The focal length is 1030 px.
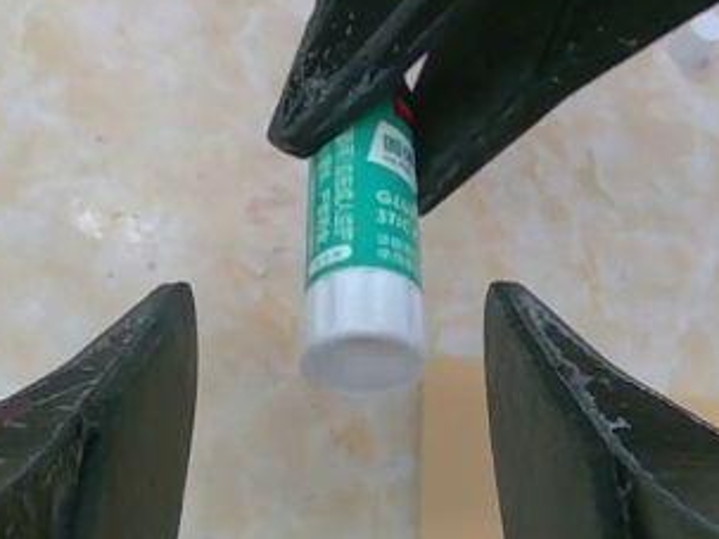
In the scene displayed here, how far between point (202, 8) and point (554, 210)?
0.532 feet

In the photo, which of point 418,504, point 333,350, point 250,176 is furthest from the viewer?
point 250,176

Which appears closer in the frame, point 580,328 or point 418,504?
point 418,504

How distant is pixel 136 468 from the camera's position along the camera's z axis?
0.355ft

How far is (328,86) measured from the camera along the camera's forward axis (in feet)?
0.570

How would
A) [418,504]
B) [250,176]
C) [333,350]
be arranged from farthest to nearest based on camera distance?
[250,176], [418,504], [333,350]

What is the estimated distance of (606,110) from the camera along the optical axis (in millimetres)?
443

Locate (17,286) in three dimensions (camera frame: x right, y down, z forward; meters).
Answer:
(-0.110, 0.005, 0.334)

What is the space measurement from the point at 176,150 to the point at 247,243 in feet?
0.144

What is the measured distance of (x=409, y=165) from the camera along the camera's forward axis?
7.04 inches

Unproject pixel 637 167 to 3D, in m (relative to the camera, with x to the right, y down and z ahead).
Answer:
(0.118, -0.044, 0.434)

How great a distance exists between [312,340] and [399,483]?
0.651 feet

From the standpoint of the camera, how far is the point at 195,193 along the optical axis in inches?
14.45

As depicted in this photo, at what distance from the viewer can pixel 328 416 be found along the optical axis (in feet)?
1.138

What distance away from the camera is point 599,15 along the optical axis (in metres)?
0.166

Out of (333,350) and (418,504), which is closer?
(333,350)

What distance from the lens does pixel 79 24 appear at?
38.3 cm

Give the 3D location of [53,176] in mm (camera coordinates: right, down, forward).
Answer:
(-106, -32, 354)

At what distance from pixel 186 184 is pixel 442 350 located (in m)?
0.109

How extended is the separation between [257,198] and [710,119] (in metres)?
0.219

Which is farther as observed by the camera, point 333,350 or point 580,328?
point 580,328

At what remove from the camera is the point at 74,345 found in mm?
332

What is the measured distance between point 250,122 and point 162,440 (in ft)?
0.905
